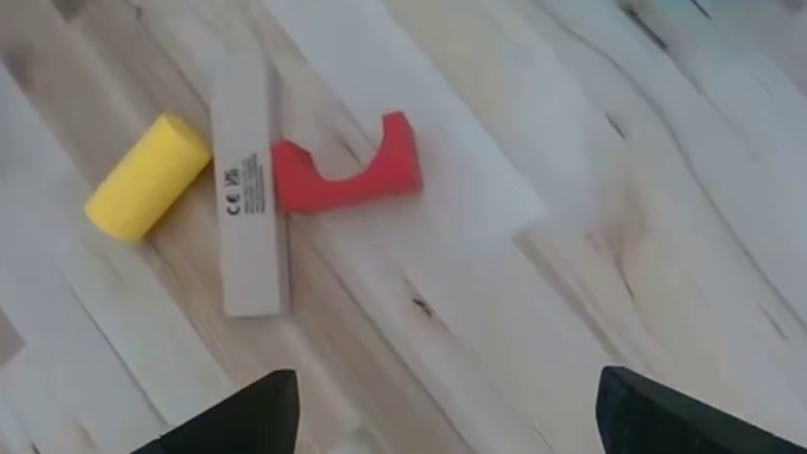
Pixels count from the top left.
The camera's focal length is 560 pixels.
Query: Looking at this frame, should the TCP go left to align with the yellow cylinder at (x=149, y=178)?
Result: Yes
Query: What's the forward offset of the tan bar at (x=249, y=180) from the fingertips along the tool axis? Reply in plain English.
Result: Close to 171 mm.
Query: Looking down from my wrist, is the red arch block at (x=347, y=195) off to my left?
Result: Yes
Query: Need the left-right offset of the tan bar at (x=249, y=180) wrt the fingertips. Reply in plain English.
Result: My estimate is 80 mm to the left.
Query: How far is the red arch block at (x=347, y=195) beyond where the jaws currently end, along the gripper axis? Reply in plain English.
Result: 149 mm forward.
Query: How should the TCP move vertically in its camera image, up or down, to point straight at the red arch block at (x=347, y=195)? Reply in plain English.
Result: Up, in the image.
